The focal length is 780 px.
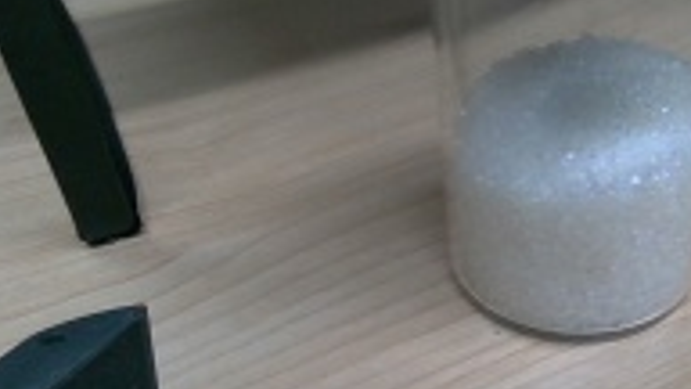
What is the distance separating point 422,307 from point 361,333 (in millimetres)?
16

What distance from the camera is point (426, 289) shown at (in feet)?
0.611

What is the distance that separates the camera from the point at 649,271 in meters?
0.162

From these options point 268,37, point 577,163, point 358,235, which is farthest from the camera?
point 268,37

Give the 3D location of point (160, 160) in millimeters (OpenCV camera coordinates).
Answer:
(-53, -9, 241)

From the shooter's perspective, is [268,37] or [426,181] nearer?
[426,181]

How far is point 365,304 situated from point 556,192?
5.4cm

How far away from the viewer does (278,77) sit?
0.277 metres

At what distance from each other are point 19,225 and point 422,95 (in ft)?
0.409

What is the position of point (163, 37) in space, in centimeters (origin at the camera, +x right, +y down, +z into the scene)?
(-6.5, -5.7, 31.0)

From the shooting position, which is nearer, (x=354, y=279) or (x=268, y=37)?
(x=354, y=279)

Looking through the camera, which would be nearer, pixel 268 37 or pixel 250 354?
pixel 250 354

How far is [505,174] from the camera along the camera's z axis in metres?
0.159

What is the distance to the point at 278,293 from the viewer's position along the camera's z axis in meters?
0.190

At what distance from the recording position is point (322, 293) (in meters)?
0.188

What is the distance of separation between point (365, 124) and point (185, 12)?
0.115 metres

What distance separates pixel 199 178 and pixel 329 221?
1.73 inches

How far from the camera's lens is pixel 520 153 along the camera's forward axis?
6.12 inches

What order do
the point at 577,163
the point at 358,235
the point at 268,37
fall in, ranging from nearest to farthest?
the point at 577,163, the point at 358,235, the point at 268,37

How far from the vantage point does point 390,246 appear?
20.0cm

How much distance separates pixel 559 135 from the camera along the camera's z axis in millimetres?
150

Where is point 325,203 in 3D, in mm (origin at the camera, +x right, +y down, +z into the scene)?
(-5, 3, 217)

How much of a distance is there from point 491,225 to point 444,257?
0.032 m
